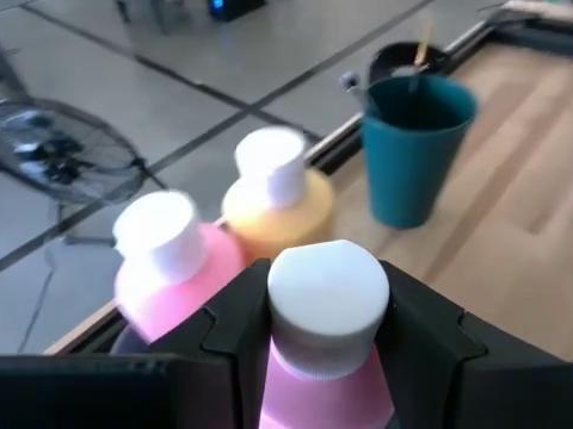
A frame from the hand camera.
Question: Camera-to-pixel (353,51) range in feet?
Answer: 8.6 feet

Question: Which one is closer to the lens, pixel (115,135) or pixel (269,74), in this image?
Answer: Pixel (115,135)

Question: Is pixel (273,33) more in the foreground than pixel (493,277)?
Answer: No

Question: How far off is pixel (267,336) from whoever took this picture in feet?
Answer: 0.3 feet

